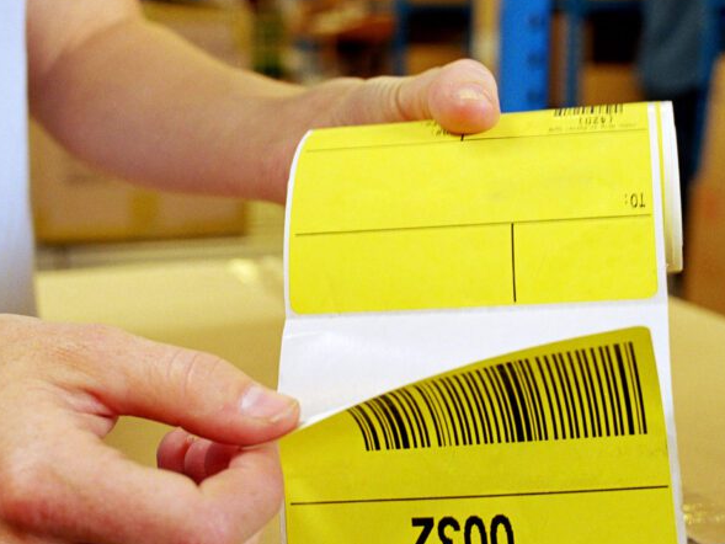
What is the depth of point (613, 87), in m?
4.309
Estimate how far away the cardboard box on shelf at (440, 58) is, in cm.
587.1
